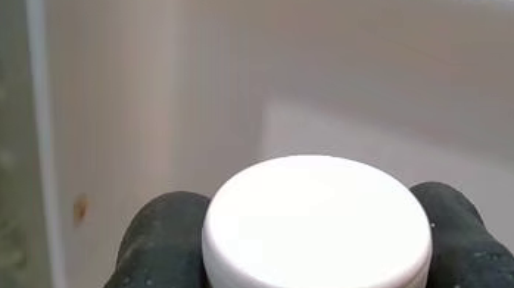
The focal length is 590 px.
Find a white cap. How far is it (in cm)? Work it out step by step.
Location: (318, 240)
Endpoints: (208, 277), (424, 277)
Apparent size = 424 - 208 = 216 px
Physical size ≈ 2.5 cm
Distance from the camera = focal length * physical size / apparent size = 590 * 2.5 / 216 = 6.8 cm
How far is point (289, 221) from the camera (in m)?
0.073
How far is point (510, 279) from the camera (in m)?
0.068
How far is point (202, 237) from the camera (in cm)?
7.4
